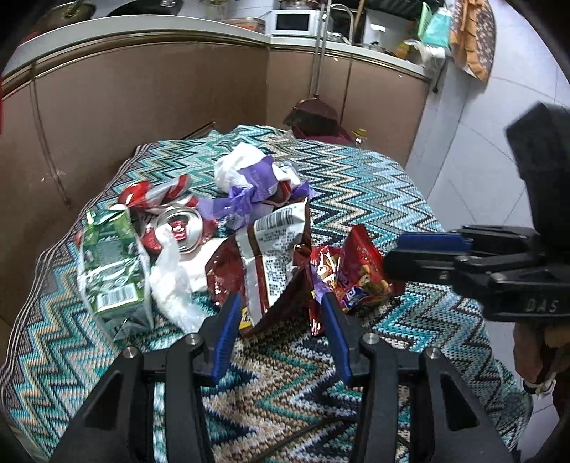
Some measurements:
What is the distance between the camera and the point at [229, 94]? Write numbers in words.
seventy centimetres
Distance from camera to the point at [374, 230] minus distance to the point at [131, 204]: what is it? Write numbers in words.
six centimetres
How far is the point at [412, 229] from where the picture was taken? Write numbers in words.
twenty-six centimetres
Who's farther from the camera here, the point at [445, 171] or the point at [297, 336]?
the point at [445, 171]
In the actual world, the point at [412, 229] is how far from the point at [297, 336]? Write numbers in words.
twenty-one centimetres
